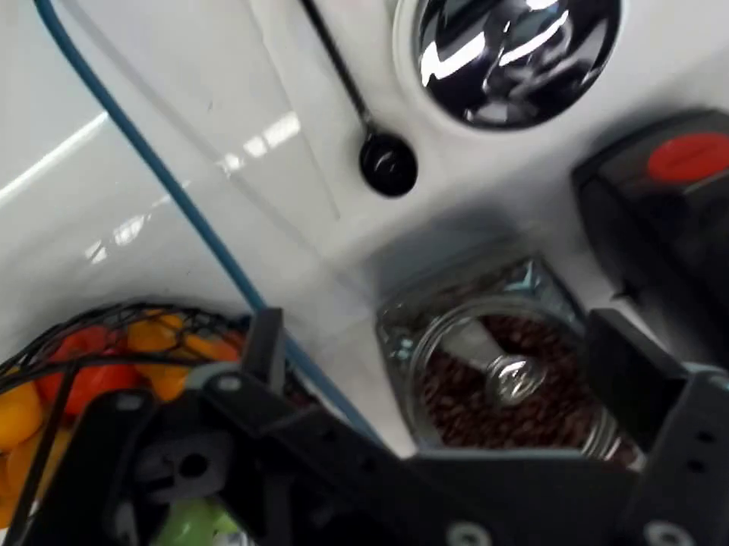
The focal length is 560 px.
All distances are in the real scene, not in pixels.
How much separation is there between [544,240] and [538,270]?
7.8 cm

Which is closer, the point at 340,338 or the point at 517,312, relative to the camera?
the point at 517,312

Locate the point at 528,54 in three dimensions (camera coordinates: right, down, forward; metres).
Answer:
(0.101, -0.135, 0.353)

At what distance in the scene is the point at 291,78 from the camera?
1.201ft

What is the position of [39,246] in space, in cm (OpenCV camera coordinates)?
(-24.5, -2.0, 40.6)

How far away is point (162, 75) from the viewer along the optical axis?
352 millimetres

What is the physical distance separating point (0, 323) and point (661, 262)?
0.488 m

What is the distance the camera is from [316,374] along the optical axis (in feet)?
1.676

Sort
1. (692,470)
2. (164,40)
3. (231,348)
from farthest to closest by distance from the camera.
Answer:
(231,348), (164,40), (692,470)

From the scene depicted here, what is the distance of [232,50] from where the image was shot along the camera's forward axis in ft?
1.152

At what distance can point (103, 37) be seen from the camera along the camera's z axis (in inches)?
13.17

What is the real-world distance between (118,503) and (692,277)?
33.4 cm

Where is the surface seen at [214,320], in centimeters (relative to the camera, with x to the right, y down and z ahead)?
(-12.2, 3.9, 44.7)

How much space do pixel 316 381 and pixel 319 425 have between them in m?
0.429

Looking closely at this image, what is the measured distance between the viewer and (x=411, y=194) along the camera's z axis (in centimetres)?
42.9

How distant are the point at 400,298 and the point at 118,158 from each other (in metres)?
0.235

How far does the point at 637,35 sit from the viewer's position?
0.387 m

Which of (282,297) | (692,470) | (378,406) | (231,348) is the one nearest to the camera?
(692,470)

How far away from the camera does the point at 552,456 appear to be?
100 mm

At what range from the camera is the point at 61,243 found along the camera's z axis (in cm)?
40.7

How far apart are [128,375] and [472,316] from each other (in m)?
0.247

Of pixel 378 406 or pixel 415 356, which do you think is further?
pixel 378 406

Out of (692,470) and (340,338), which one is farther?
(340,338)
